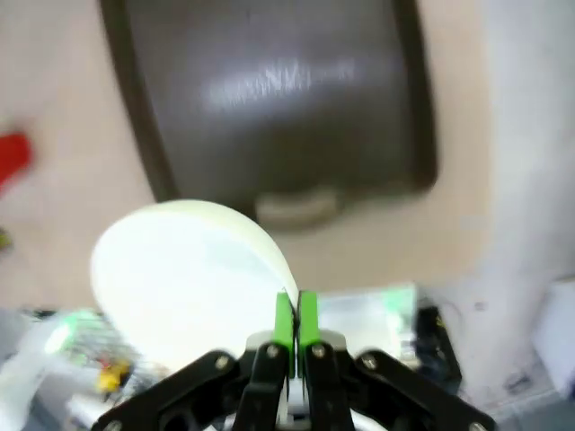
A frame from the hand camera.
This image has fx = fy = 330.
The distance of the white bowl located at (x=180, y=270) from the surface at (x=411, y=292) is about 50 centimetres.
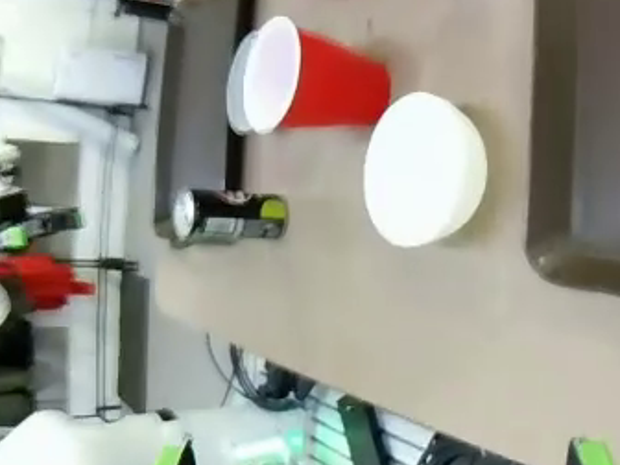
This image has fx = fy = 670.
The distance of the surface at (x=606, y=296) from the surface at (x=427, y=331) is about 18 centimetres.
